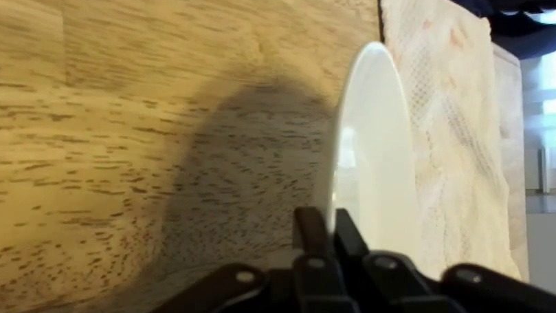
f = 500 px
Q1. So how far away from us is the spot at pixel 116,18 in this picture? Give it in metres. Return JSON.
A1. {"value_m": 0.170}

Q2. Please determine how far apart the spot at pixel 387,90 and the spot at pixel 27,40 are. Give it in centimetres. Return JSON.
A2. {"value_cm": 15.8}

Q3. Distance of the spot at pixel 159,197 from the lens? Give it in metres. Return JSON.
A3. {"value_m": 0.179}

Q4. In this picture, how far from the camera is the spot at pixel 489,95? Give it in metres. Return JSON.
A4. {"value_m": 0.523}

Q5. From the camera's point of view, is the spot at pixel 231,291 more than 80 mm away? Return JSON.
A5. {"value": true}

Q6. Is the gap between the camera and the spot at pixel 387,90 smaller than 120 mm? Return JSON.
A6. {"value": false}

